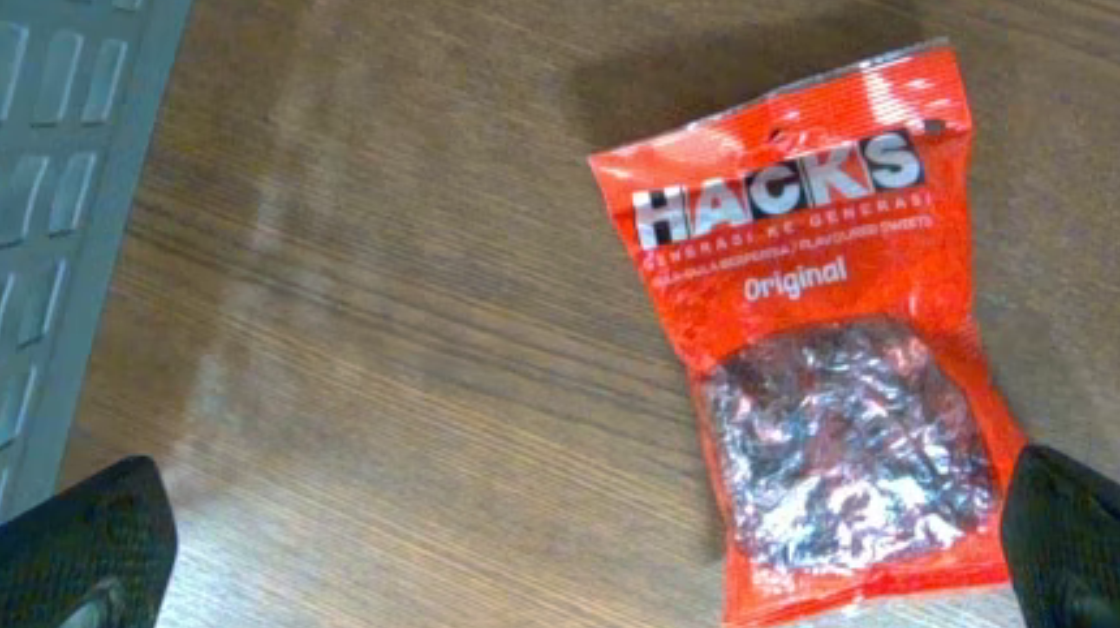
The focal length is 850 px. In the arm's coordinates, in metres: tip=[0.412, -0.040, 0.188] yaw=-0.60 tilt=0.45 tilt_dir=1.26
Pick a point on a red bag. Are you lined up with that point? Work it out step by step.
Red bag: at (790, 201)
Where the gripper would land: (664, 294)
Offset right in the image ≈ 0.039 m
Offset up in the image ≈ 0.030 m
Image right, in the arm's axes = (cos(yaw), sin(yaw)) = (cos(-0.60), sin(-0.60)) = (0.825, -0.565)
Image up, in the arm's axes = (-sin(yaw), cos(yaw)) = (0.565, 0.825)
Move = offset right · image right + offset up · image up = 0.039 · (0.825, -0.565) + 0.030 · (0.565, 0.825) = (0.049, 0.003) m
New position = tip + move = (0.412, -0.040) + (0.049, 0.003) = (0.461, -0.037) m
Distance to move = √(0.049² + 0.003²) = 0.049 m
Lined up (within 0.02 m)? 0.049 ≥ 0.02, so no
